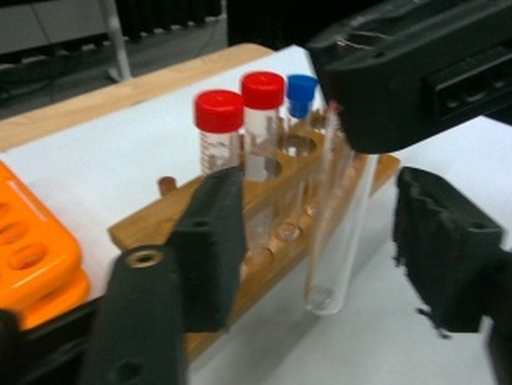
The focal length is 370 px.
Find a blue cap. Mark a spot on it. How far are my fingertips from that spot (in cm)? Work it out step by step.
Where the fingertips would meet: at (318, 208), depth ≈ 11.4 cm
Blue cap: at (303, 83), depth ≈ 18.8 cm
Forward = object depth - fingertip depth = 18.8 - 11.4 = 7.4 cm
Right of the fingertips ≈ -0.1 cm
Down from the fingertips ≈ -5.9 cm
Total distance = √(forward² + right² + down²) = √(7.4² + (-0.1)² + (-5.9)²) = 9.5 cm
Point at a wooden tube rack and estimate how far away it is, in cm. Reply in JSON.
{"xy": [145, 229], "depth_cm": 15.3}
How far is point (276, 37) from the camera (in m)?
1.395
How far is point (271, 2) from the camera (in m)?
1.293
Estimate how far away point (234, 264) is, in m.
0.092
